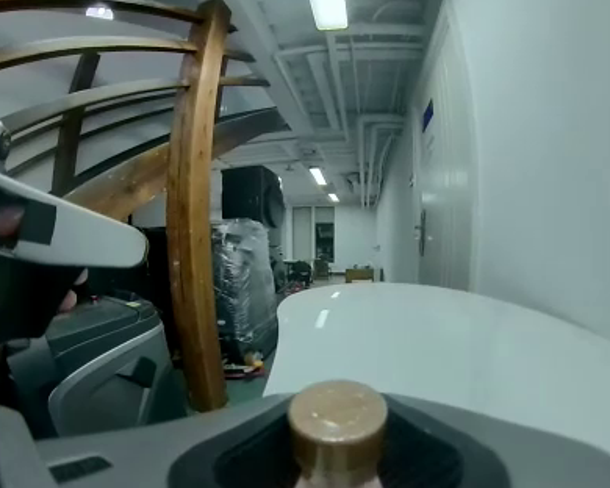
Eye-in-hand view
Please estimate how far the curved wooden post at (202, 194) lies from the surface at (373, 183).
about 9.6 feet
